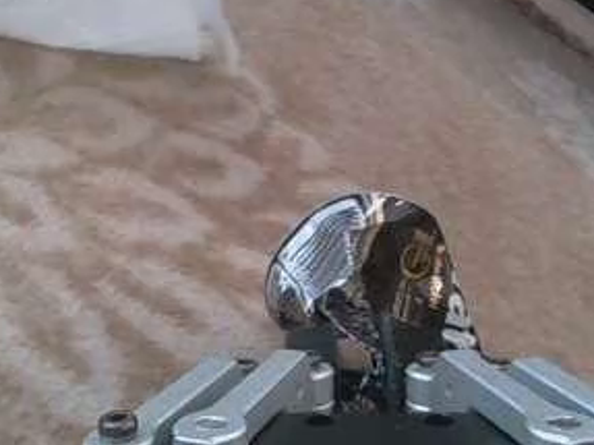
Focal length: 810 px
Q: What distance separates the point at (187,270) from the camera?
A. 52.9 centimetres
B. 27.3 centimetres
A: B
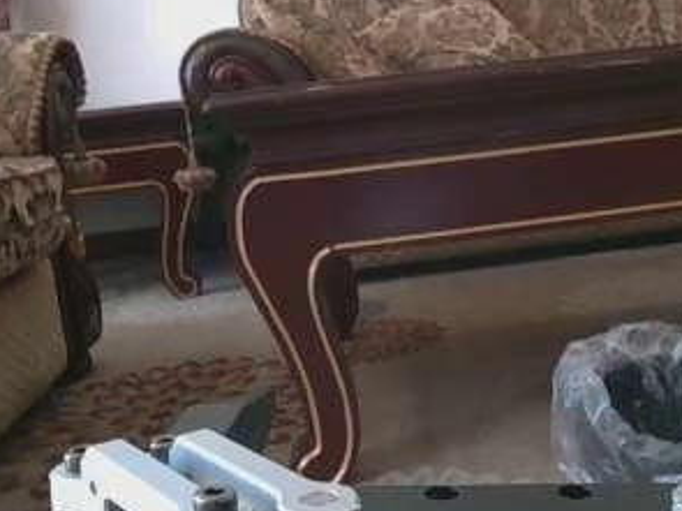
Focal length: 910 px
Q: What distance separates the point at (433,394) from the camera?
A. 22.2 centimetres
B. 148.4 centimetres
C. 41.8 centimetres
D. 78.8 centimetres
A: B
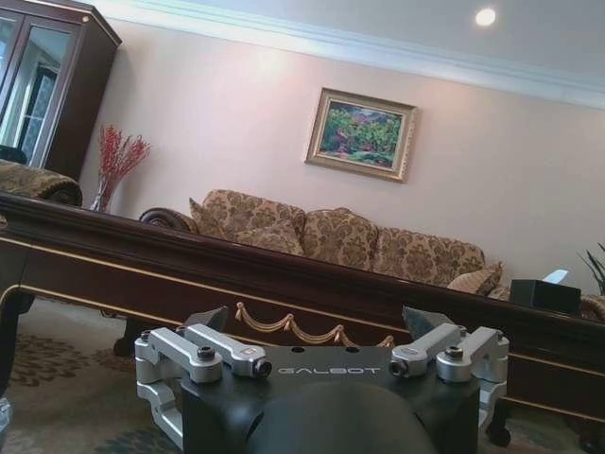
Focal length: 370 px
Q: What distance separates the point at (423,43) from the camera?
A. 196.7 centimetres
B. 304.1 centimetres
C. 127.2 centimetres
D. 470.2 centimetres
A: B
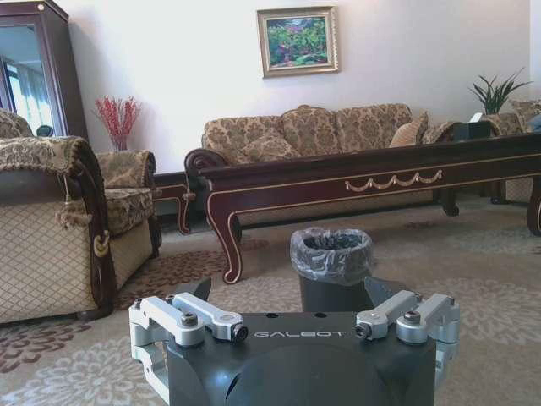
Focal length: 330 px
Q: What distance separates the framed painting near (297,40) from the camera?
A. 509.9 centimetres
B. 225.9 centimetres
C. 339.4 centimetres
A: C
